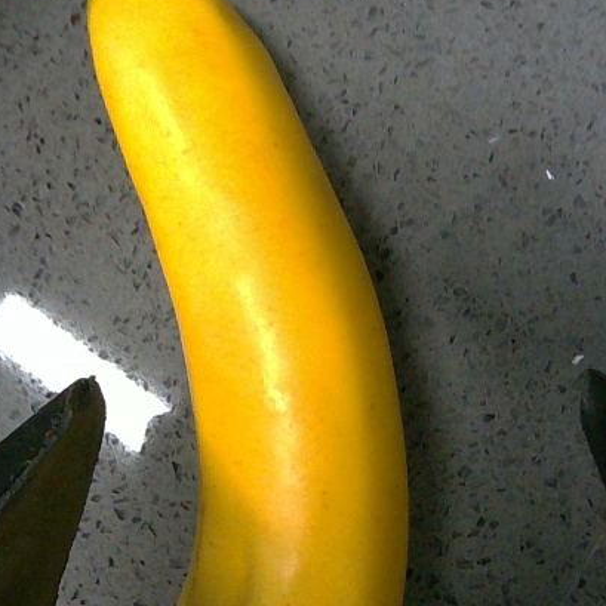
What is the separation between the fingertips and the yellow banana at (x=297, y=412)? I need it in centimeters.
0.6 cm
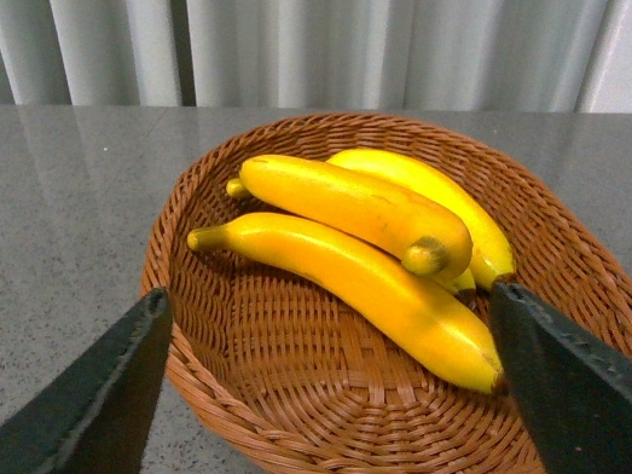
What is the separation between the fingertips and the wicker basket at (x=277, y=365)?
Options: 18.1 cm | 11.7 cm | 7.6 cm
18.1 cm
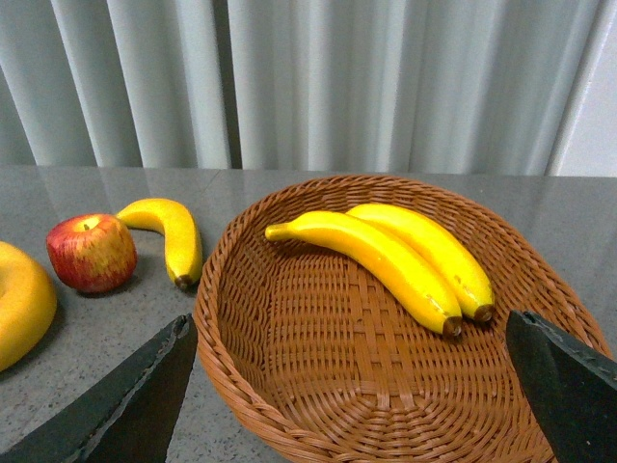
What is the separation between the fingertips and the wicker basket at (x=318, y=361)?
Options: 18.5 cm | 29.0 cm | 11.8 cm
18.5 cm
